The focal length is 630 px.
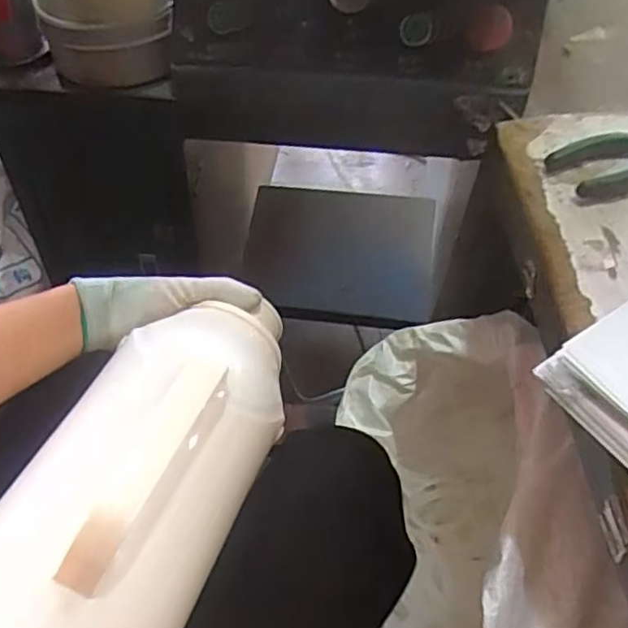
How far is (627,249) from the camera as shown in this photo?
0.465 m

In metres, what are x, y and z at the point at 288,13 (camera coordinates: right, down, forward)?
(-0.025, -0.272, 0.588)

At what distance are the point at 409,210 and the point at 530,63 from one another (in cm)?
64.8

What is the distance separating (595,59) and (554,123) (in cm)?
23.9

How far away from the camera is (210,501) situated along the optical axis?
457mm

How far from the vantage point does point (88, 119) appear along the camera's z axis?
0.680m

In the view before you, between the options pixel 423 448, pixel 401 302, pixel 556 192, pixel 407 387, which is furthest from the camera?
pixel 401 302

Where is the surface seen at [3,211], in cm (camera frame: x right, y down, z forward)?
(-42.9, -14.0, 84.5)

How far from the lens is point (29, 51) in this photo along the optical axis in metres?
0.705

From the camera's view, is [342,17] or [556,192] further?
[342,17]

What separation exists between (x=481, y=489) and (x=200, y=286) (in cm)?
41.0

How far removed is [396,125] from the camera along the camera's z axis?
2.221 feet

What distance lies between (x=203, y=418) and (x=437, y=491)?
37.7 centimetres

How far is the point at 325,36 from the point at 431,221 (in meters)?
0.675

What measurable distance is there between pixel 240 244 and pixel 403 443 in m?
0.506

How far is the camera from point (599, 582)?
0.464 m

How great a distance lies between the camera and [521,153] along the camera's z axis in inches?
21.04

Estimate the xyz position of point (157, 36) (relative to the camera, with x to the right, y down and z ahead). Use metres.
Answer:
(-0.165, -0.289, 0.663)

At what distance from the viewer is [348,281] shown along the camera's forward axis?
4.016 ft

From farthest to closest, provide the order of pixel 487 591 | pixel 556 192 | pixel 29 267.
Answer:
pixel 29 267 > pixel 556 192 > pixel 487 591

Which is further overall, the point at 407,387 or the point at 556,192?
the point at 407,387

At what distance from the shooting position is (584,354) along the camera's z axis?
0.374m

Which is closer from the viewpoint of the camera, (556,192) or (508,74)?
(556,192)
